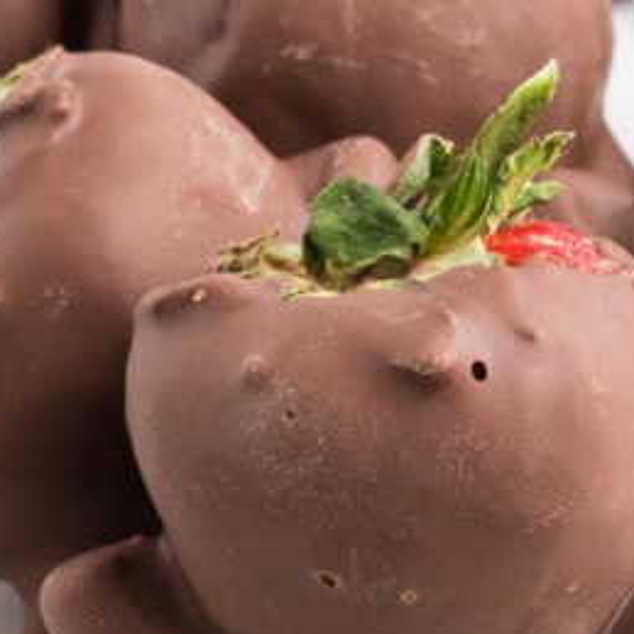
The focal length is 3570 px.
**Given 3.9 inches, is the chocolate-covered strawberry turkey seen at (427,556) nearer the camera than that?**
no

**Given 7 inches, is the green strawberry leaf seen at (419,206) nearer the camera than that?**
no

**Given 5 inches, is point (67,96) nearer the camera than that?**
no

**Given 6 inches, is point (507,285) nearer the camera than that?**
no

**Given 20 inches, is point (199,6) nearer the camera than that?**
yes

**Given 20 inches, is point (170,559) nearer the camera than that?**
yes

